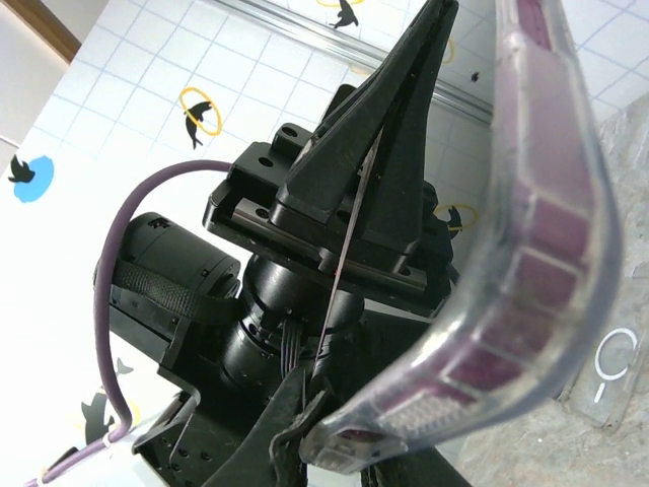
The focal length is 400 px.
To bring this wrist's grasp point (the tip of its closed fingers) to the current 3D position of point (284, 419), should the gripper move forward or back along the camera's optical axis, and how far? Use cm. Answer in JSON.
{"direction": "back", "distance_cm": 2.7}

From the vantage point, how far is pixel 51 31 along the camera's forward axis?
1819 mm

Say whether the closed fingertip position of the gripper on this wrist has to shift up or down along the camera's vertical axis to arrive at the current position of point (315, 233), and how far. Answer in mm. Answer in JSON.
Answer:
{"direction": "up", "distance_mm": 38}

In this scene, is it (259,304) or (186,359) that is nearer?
(259,304)

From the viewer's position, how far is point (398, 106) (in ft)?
0.424

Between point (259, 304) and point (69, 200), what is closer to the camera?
point (259, 304)

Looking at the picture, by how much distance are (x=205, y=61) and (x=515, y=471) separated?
833 mm

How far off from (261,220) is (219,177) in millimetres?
624

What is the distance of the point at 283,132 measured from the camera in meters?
0.182

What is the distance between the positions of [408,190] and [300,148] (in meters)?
0.061

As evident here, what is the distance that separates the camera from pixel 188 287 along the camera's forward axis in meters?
0.197

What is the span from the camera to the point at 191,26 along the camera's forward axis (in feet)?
2.549

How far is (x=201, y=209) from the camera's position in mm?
730

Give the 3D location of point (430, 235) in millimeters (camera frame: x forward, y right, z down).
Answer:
(158, 41, -3)

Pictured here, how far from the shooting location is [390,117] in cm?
13.0

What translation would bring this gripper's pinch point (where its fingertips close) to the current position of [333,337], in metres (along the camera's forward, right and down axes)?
(0.089, 0.000, 0.008)

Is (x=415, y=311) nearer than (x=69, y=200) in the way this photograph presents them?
Yes

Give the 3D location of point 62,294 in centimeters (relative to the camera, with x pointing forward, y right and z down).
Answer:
(70.7, -47.8, 9.1)

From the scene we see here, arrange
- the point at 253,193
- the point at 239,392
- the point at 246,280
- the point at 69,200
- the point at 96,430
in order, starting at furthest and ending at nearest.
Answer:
the point at 69,200 > the point at 96,430 > the point at 239,392 > the point at 246,280 > the point at 253,193

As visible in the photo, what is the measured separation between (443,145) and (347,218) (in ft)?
2.210

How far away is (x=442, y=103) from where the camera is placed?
0.761m

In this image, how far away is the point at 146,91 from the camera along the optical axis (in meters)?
0.758

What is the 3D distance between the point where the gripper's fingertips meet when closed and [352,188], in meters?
0.071

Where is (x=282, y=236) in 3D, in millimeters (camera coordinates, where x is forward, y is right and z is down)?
(148, -17, -3)

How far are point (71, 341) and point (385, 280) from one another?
2.450ft

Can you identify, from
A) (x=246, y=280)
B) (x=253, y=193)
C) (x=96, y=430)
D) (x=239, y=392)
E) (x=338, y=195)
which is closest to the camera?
(x=338, y=195)

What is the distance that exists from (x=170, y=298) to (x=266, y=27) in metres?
0.738
